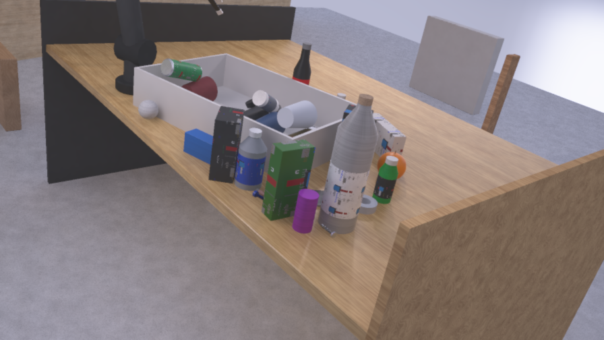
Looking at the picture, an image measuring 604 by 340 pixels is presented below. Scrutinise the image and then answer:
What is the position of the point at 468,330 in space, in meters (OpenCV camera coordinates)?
(0.375, 0.361, 1.205)

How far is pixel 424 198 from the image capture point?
56.24 inches

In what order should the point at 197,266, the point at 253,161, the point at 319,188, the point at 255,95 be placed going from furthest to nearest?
the point at 197,266 > the point at 255,95 > the point at 319,188 > the point at 253,161

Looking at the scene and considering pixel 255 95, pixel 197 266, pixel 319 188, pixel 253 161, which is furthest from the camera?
pixel 197 266

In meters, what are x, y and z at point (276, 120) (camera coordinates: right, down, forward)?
(-0.076, -0.145, 1.571)

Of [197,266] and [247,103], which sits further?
[197,266]

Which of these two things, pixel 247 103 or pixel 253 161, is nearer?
pixel 253 161

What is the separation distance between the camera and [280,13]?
8.766 feet

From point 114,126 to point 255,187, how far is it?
1.299 metres

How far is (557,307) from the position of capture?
5.459ft

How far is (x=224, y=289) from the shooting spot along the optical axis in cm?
188.3

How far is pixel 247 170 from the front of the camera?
1.279 metres

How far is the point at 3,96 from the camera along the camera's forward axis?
2560 millimetres

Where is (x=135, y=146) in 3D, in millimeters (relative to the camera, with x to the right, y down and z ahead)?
(-771, -111, 2478)

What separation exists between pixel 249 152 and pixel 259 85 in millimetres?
642

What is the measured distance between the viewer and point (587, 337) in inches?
78.49

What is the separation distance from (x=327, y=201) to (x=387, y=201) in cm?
24.2

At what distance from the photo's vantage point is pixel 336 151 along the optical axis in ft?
3.731

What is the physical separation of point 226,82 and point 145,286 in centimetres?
76.6

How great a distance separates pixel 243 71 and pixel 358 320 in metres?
1.144

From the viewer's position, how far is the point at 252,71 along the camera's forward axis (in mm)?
1850

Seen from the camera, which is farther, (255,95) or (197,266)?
(197,266)

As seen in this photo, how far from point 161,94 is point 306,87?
0.460 metres
